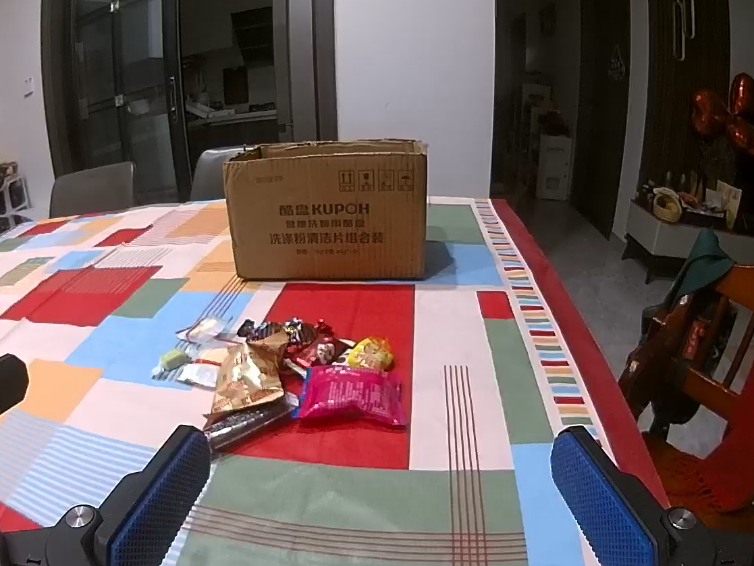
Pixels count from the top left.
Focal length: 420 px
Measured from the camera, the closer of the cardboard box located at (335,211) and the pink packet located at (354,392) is the pink packet.
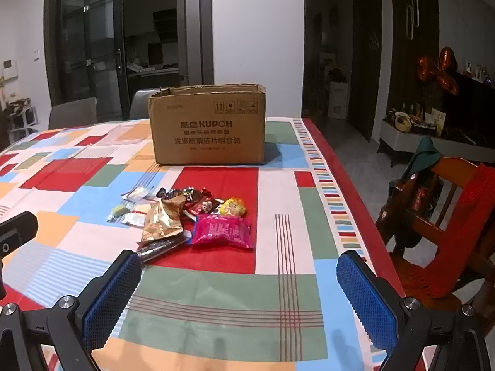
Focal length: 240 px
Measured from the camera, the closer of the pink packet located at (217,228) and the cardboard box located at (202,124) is the pink packet.
